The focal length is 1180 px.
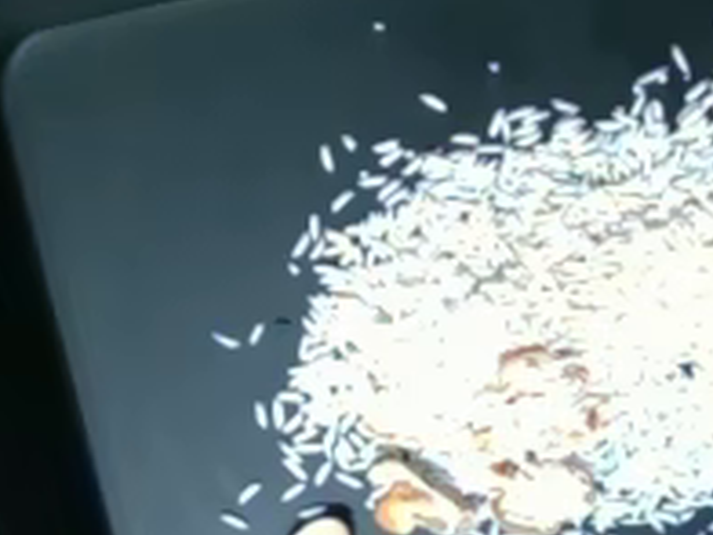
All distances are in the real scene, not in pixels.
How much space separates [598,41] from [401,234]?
2.40 inches

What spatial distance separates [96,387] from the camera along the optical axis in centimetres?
28.4

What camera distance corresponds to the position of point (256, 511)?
0.29 metres

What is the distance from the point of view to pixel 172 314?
27.9 cm

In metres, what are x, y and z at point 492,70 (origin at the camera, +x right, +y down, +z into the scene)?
(0.030, -0.044, 0.262)

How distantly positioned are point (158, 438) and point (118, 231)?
51mm

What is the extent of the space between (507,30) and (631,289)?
2.53 inches

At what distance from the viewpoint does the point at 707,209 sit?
26.2 cm

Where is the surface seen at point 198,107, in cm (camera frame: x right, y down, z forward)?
(-3.6, -3.6, 27.0)

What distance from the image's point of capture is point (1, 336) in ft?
0.88

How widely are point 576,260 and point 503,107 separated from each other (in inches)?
1.50

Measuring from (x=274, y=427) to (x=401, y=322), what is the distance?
4.0 cm

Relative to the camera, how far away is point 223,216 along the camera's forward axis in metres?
0.27

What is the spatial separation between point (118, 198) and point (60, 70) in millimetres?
32

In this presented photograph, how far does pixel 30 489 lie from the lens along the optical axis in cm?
26.8

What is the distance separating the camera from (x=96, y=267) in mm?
279

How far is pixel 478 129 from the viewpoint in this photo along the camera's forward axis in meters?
0.26

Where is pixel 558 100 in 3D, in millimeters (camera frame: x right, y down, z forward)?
(45, -37, 261)
